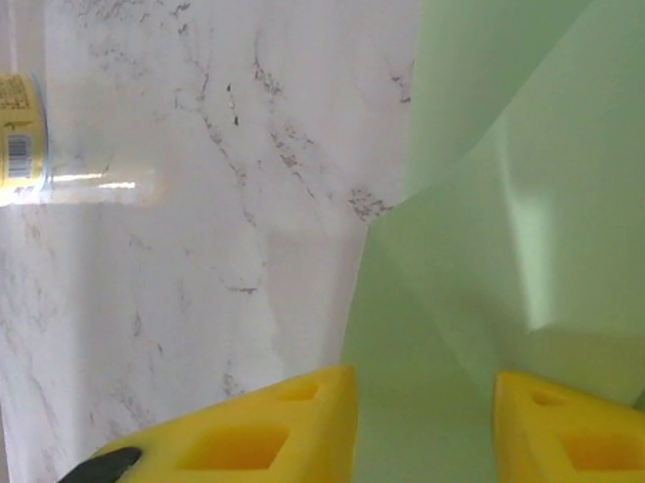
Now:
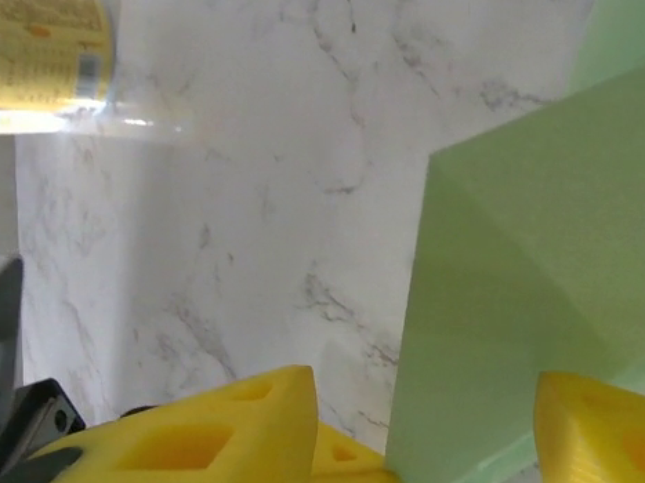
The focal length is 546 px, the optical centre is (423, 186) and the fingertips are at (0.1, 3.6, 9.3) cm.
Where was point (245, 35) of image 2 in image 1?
[148, 120]
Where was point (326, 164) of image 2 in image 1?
[228, 262]
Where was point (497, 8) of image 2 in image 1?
[355, 111]
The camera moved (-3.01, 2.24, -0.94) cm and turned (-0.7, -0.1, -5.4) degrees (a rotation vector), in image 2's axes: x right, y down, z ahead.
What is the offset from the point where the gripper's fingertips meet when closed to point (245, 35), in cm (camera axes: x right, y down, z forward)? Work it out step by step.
Match in image 1: (148, 120)
Lens distortion: small
With the camera's turn undone = (148, 120) rotated by (0.7, 0.1, 5.4) degrees = (156, 88)
Disparity in x = 156 − 245 = -89 px
Pixels from centre = 156 − 423 = -267 px
Depth = (focal length × move right − pixels from centre × move ahead) / disparity = (546 × (-3.01) − (-267) × (-0.94)) / (-89) = (-1643.46 − 250.98) / (-89) = -1894.44 / (-89) = 21.3 cm
Right of the camera = (x − centre x) × depth / focal length = (245 − 423) × 21.3 / 546 = -6.9 cm
Down from the camera = (y − centre y) × depth / focal length = (35 − 186) × 21.3 / 546 = -5.9 cm
Offset = (right, down, depth) − fingertips = (-6.9, -5.9, 21.3) − (0.1, 3.6, 9.3) = (-7.0, -9.5, 12.0) cm
Would the fingertips close on that exact spot? no
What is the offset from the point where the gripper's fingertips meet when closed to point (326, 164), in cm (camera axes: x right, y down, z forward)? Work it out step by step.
Match in image 1: (228, 262)
Lens distortion: small
With the camera's turn undone = (228, 262) rotated by (0.7, 0.1, 5.4) degrees = (223, 237)
Disparity in x = 223 − 326 = -103 px
Pixels from centre = 223 − 423 = -200 px
Depth = (focal length × move right − pixels from centre × move ahead) / disparity = (546 × (-3.01) − (-200) × (-0.94)) / (-103) = (-1643.46 − 188) / (-103) = -1831.46 / (-103) = 17.8 cm
Right of the camera = (x − centre x) × depth / focal length = (326 − 423) × 17.8 / 546 = -3.2 cm
Down from the camera = (y − centre y) × depth / focal length = (164 − 186) × 17.8 / 546 = -0.7 cm
Offset = (right, down, depth) − fingertips = (-3.2, -0.7, 17.8) − (0.1, 3.6, 9.3) = (-3.3, -4.3, 8.5) cm
Would the fingertips close on that exact spot? no
